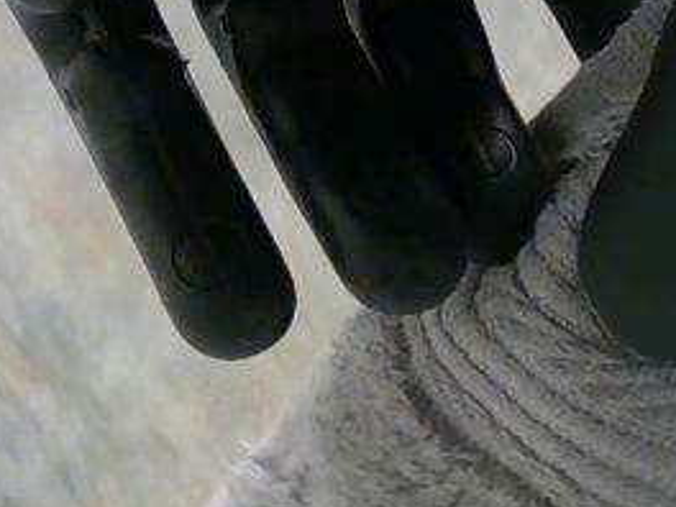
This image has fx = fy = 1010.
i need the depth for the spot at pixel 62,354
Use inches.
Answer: ~27.9 inches.
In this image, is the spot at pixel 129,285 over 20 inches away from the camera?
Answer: Yes.
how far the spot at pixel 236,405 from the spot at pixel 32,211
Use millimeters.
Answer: ~184 millimeters.
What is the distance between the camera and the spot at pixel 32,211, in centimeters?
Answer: ~70.5 centimeters.
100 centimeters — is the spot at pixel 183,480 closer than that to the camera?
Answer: Yes.
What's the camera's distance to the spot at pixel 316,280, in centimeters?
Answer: ~70.1 centimeters.
